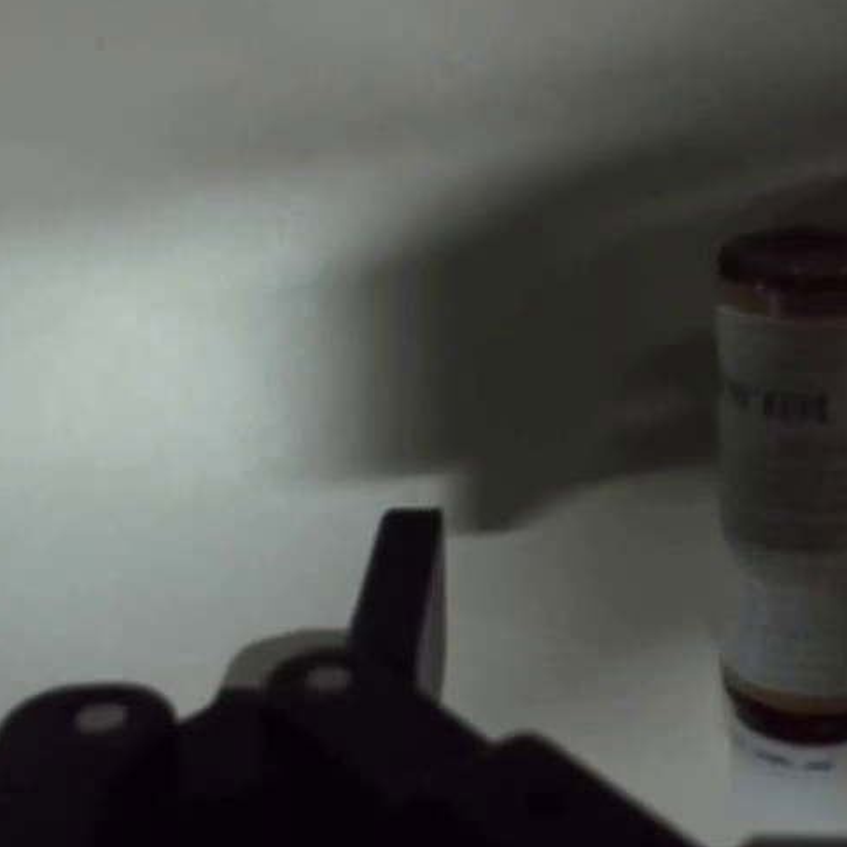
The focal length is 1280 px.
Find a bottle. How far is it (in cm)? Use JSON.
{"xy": [816, 504], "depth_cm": 15.5}
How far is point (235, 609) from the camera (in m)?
0.184
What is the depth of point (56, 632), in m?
0.185
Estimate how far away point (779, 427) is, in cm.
15.3
